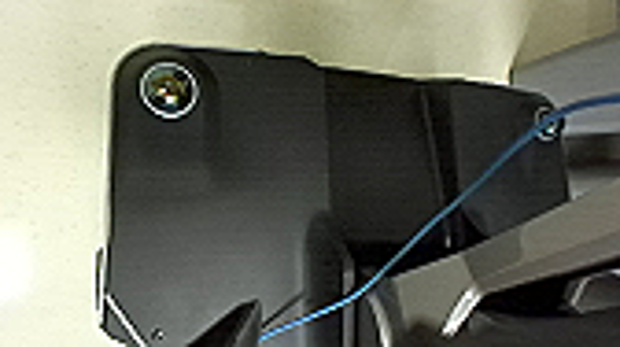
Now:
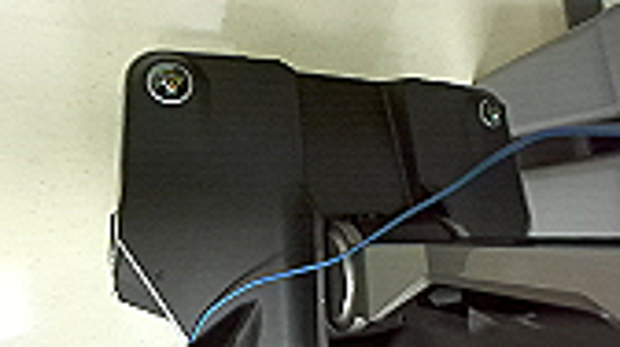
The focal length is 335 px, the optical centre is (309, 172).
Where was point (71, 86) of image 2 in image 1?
[54, 68]
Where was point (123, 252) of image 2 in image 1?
[112, 308]
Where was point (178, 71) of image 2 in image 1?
[180, 76]
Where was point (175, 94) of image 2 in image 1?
[175, 105]
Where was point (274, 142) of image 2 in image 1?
[296, 162]
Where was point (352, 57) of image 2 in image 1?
[378, 37]
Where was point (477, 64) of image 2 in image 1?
[516, 48]
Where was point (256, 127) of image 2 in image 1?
[274, 143]
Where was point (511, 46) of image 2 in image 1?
[554, 27]
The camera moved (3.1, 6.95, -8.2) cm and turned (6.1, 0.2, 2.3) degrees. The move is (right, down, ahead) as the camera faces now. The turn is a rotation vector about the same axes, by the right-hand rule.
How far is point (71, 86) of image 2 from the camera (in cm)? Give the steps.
Same point in image 1: (54, 68)
Lens distortion: small
Without the rotation = (54, 68) rotated by (-6.1, -0.2, -2.3) degrees = (55, 116)
Shift in y = 116 - 86 = 30 px
Pixels from centre = 116 - 172 = -56 px
Depth = (focal length · move down - pixels from centre · move ahead) / shift = (335 · 6.95 - (-56) · (-8.2)) / 30 = (2328.25 - 459.2) / 30 = 1869.05 / 30 = 62.3 cm
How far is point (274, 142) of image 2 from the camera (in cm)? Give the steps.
Same point in image 1: (296, 162)
Lens distortion: small
Without the rotation = (296, 162) rotated by (-6.1, -0.2, -2.3) degrees = (295, 198)
Shift in y = 198 - 142 = 56 px
Pixels from centre = 198 - 172 = 26 px
Depth = (focal length · move down - pixels from centre · move ahead) / shift = (335 · 6.95 - 26 · (-8.2)) / 56 = (2328.25 - (-213.2)) / 56 = 2541.45 / 56 = 45.4 cm
